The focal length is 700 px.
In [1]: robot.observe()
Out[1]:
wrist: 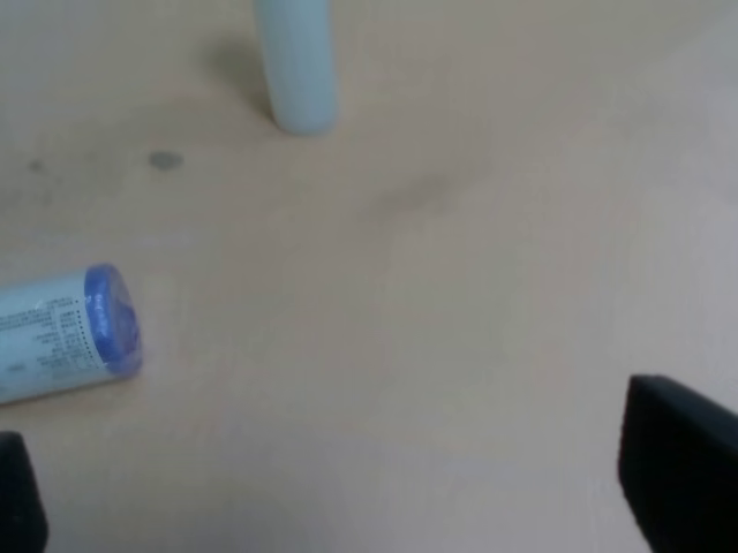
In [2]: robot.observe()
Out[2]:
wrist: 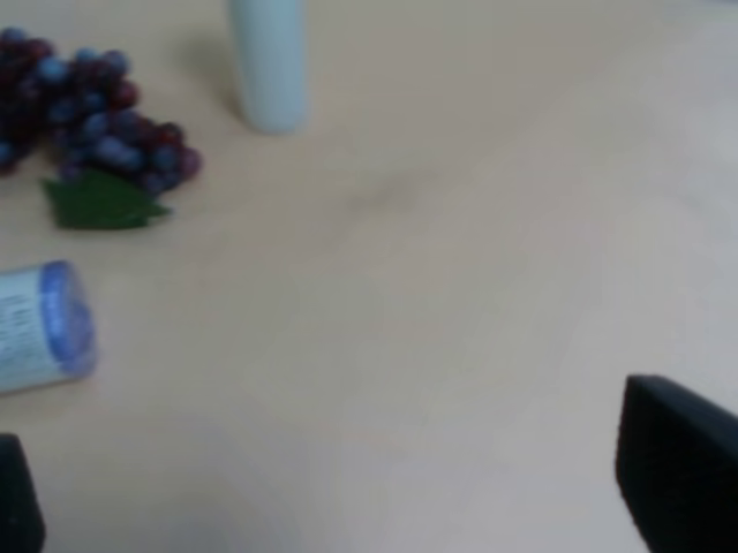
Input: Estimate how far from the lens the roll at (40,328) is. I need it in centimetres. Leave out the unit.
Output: 27.3
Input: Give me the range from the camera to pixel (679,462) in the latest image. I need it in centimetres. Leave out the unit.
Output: 9.5
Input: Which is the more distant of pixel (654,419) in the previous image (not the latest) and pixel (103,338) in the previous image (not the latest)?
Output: pixel (103,338) in the previous image (not the latest)
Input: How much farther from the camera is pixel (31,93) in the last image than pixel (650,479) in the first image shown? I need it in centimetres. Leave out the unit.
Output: 25.0
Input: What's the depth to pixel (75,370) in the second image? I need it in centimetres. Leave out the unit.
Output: 28.4
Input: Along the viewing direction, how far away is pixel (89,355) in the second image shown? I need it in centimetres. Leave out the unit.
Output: 29.5
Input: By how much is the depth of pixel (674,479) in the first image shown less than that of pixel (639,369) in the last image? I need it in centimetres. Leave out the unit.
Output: 20.6
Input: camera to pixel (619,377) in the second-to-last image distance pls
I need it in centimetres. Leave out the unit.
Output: 29.1
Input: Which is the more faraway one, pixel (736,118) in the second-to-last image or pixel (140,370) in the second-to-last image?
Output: pixel (736,118) in the second-to-last image
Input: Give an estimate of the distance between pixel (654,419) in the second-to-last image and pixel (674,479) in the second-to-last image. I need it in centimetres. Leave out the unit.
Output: 0.9
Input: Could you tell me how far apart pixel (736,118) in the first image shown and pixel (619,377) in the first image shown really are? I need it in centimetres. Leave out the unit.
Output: 18.5
